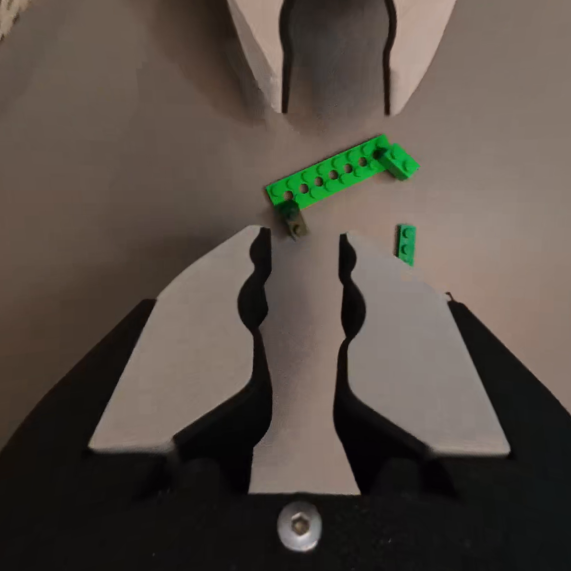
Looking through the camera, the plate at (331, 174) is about 18 centimeters away.
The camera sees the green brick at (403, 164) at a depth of 17 centimeters.
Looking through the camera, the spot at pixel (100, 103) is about 17 centimeters away.
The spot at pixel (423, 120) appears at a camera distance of 19 centimeters.
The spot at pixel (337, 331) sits 19 centimeters from the camera.
